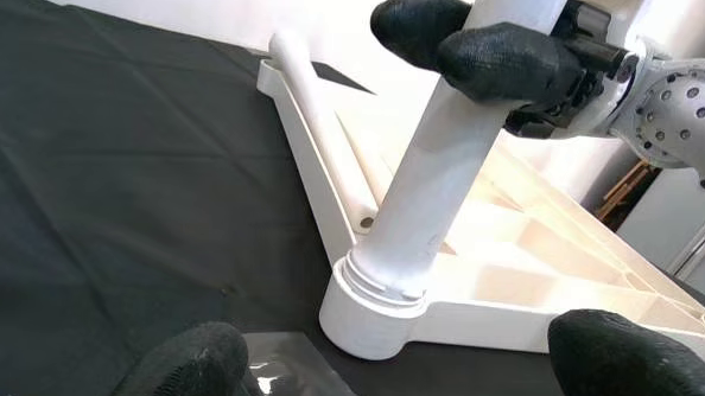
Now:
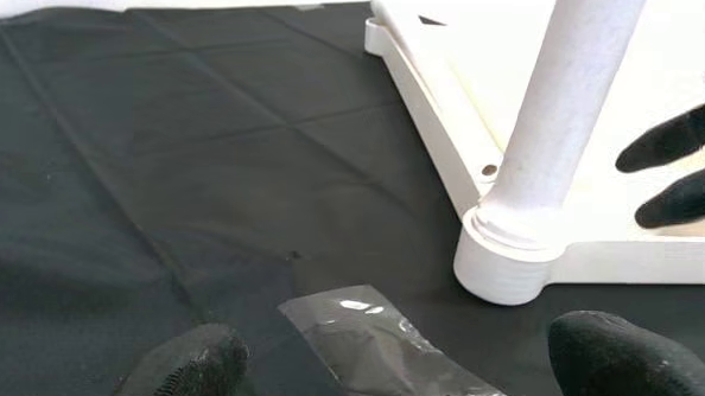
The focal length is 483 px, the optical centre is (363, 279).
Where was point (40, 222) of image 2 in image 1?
out of view
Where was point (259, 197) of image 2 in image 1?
[194, 222]
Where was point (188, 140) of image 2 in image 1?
[121, 149]
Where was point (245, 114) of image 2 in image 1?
[185, 137]
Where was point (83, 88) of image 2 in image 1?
[3, 68]
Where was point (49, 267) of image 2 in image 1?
out of view
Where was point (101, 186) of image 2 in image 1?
[13, 176]
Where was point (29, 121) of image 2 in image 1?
out of view
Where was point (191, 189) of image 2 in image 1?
[120, 199]
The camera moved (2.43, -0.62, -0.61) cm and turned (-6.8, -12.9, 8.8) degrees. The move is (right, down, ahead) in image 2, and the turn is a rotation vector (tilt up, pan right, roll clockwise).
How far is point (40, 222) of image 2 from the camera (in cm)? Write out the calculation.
Match in image 1: out of view, so can't triangulate
Depth by eye ~ 25.5 cm
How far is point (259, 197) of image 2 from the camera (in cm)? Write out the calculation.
Match in image 1: (194, 222)
Lens distortion: small
Without the rotation = (194, 222) rotated by (6.8, 12.9, -8.8) degrees = (296, 185)
Shift in x = 296 - 259 = 37 px
Pixels from centre = 296 - 363 = -67 px
Depth = (focal length * move right - pixels from centre * move ahead) / shift = (483 * 2.43 - (-67) * (-0.61)) / 37 = (1173.69 - 40.87) / 37 = 1132.82 / 37 = 30.6 cm
